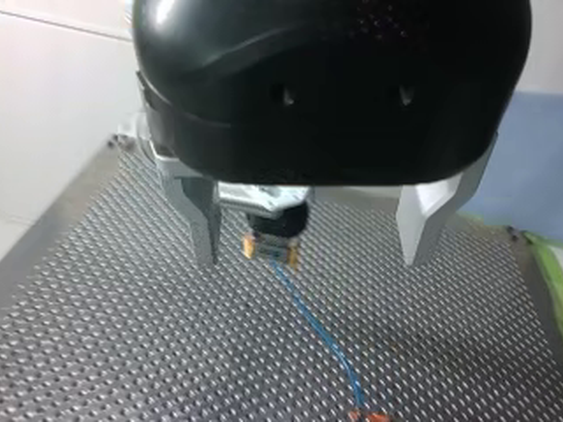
Between the surface at (32, 92) and the surface at (366, 336), the one more in the foreground is the surface at (366, 336).
The estimated depth of the surface at (271, 245) from the camera is 64 centimetres.
The distance from the camera to the surface at (234, 329) is 68 centimetres.
The surface at (153, 283) lies at roughly 72 centimetres from the camera.
From the viewpoint of this photo, the surface at (196, 401) is 58 centimetres away.
From where the picture was taken, the surface at (512, 264) is about 93 centimetres away.
The straight-line distance between the surface at (366, 336) and the surface at (234, 329) is 18 centimetres.
